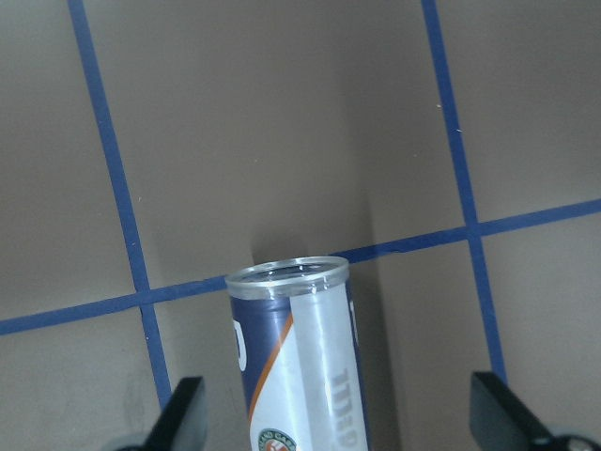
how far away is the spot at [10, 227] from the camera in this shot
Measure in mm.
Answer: 296 millimetres.
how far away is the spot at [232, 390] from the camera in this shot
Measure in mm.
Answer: 307 millimetres.
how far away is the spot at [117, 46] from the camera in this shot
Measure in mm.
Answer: 297 millimetres.
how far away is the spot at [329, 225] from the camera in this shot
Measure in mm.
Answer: 308 millimetres.
